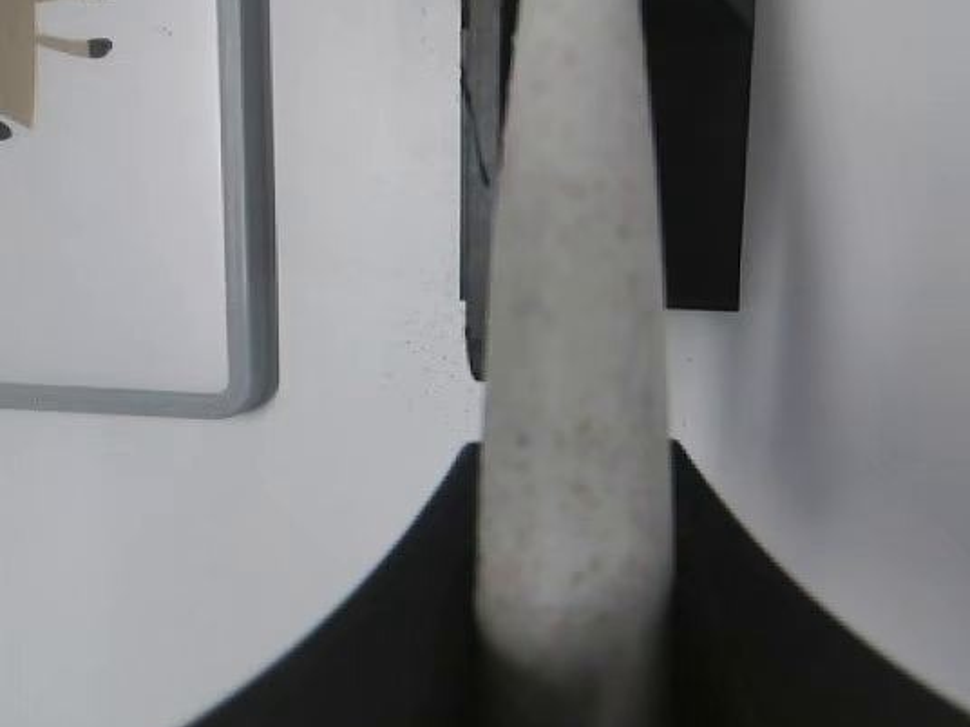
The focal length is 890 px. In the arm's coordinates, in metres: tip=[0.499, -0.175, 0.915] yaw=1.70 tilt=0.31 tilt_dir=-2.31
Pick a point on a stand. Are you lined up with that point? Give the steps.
Stand: at (706, 136)
Where the gripper would land: (573, 521)
Gap right in the image ≈ 0.012 m
Gap up in the image ≈ 0.055 m
Image right, in the arm's axes = (cos(yaw), sin(yaw)) = (cos(1.70), sin(1.70)) = (-0.129, 0.992)
Image up, in the arm's axes = (-sin(yaw), cos(yaw)) = (-0.992, -0.129)
Move = gap right · image right + gap up · image up = 0.012 · (-0.129, 0.992) + 0.055 · (-0.992, -0.129) = (-0.056, 0.005) m
New position = tip + move = (0.499, -0.175) + (-0.056, 0.005) = (0.443, -0.170) m
Distance to move = √((-0.056)² + 0.005²) = 0.056 m
Lined up (within 0.02 m)? 0.056 ≥ 0.02, so no
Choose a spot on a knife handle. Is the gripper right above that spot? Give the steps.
Knife handle: at (570, 389)
Where the gripper would land: (573, 521)
Gap right in the image ≈ 0.006 m
Gap up in the image ≈ 0.028 m
Image right, in the arm's axes = (cos(yaw), sin(yaw)) = (cos(1.70), sin(1.70)) = (-0.129, 0.992)
Image up, in the arm's axes = (-sin(yaw), cos(yaw)) = (-0.992, -0.129)
Move = gap right · image right + gap up · image up = 0.006 · (-0.129, 0.992) + 0.028 · (-0.992, -0.129) = (-0.029, 0.002) m
New position = tip + move = (0.499, -0.175) + (-0.029, 0.002) = (0.470, -0.173) m
Distance to move = √((-0.029)² + 0.002²) = 0.029 m
Lined up (within 0.02 m)? 0.029 ≥ 0.02, so no
